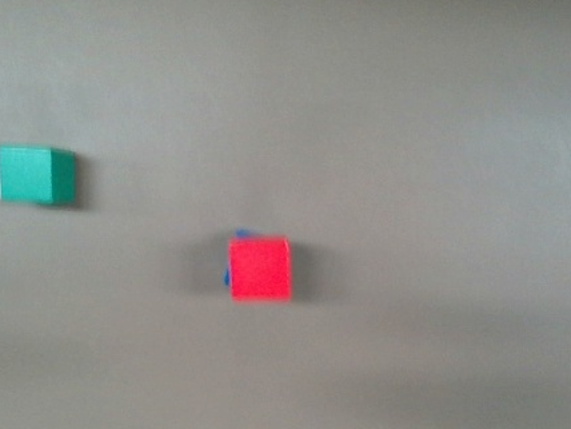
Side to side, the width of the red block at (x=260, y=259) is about 50 millimetres.
